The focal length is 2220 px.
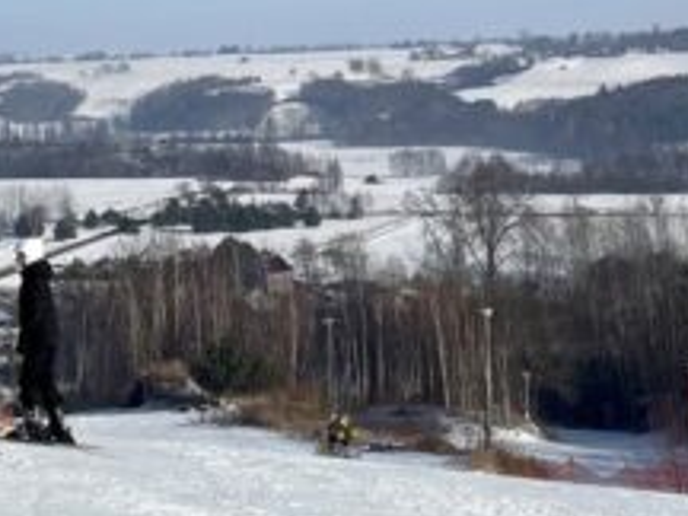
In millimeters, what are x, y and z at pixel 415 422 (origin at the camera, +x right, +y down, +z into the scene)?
(2020, 4671, 63603)

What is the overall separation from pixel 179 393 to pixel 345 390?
6845 millimetres

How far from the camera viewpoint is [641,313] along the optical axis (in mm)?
75347

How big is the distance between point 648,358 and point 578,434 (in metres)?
4.78

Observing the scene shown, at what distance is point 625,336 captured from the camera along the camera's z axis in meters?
74.5

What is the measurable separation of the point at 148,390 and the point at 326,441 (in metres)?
30.5

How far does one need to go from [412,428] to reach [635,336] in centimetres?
1496

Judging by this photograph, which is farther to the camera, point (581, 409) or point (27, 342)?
point (581, 409)

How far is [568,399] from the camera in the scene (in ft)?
241

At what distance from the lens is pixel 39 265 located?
17.8 m

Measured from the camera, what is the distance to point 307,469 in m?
16.5

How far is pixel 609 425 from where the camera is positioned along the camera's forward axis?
2816 inches

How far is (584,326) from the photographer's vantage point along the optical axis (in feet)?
253

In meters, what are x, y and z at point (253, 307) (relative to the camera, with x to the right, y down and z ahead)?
(-3.27, 1.77, 79.74)

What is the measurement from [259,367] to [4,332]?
10.1 metres

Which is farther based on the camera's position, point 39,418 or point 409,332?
point 409,332

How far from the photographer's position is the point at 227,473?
51.5 feet

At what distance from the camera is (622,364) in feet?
239

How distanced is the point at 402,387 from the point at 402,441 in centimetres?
1959

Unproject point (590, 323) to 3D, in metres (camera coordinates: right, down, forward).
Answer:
(8.42, 2.23, 76.87)
